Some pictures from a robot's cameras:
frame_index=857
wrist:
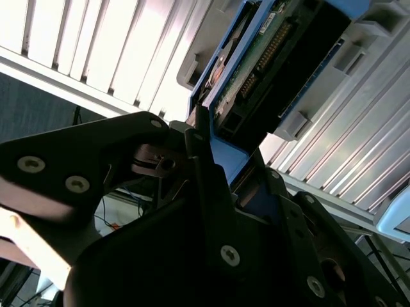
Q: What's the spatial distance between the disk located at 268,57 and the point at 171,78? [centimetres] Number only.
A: 26.2
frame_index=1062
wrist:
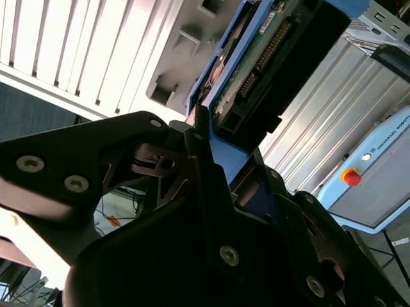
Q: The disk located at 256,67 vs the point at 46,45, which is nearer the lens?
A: disk located at 256,67
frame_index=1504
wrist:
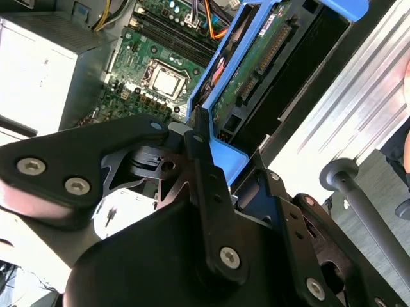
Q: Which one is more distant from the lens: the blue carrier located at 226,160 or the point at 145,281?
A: blue carrier located at 226,160
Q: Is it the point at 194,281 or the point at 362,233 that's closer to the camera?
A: point at 194,281
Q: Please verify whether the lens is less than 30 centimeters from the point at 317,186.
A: No.
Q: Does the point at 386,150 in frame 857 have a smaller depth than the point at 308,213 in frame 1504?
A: No.
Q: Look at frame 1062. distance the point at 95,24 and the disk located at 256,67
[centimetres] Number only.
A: 40.3
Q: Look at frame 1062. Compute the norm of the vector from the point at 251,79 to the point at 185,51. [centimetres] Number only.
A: 34.2
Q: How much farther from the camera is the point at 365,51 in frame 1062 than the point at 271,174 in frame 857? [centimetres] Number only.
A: 29.7
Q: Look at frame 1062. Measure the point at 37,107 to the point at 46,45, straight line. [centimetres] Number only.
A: 113.0
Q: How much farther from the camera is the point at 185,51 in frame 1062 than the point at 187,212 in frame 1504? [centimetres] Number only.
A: 35.1
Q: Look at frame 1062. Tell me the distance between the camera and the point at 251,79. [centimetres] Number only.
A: 12.1
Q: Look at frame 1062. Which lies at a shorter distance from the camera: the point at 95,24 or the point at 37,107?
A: point at 95,24
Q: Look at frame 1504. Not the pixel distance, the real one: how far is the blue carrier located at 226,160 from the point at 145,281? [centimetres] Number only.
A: 8.0
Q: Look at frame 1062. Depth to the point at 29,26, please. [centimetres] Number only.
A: 42.0
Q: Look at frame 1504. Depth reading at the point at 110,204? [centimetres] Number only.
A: 57.3
